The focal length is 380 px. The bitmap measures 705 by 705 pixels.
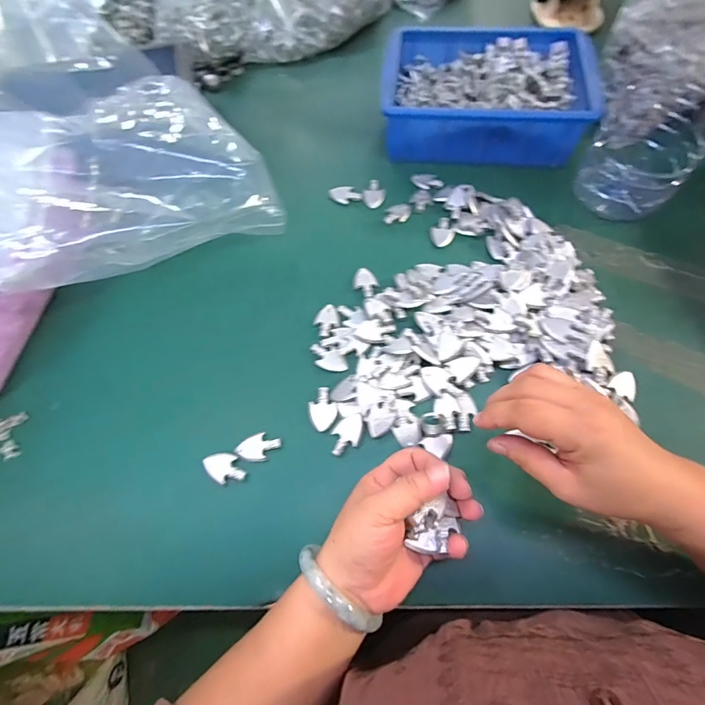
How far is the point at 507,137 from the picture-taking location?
447 mm

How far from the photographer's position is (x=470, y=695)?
17.4 cm

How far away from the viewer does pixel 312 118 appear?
0.551 meters

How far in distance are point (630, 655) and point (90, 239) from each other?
0.482 metres

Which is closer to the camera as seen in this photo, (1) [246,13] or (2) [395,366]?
(2) [395,366]

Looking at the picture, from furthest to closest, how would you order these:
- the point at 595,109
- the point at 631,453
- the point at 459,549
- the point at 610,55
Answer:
the point at 610,55, the point at 595,109, the point at 459,549, the point at 631,453

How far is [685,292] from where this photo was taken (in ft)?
1.279

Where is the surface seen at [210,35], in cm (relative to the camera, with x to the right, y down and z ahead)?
(-20.5, -46.0, 56.9)

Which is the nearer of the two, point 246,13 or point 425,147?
point 425,147

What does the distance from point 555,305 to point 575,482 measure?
0.630ft

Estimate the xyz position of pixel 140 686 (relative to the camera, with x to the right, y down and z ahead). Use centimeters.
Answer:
(-47.4, 75.0, 85.7)

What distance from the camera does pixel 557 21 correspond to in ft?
1.948

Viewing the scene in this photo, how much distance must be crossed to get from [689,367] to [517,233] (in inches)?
8.34

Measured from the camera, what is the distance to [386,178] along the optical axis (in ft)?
1.585

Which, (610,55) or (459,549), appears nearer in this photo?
(459,549)

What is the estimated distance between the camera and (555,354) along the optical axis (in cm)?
34.5

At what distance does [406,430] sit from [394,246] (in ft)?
0.702

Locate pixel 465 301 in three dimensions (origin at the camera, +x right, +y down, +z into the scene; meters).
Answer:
(0.115, -0.051, 0.382)

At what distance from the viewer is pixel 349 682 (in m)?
0.215

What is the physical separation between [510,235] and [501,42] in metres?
0.269

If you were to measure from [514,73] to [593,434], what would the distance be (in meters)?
0.451

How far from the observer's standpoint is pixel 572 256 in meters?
0.390

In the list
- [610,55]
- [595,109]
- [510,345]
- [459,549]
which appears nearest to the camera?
[459,549]
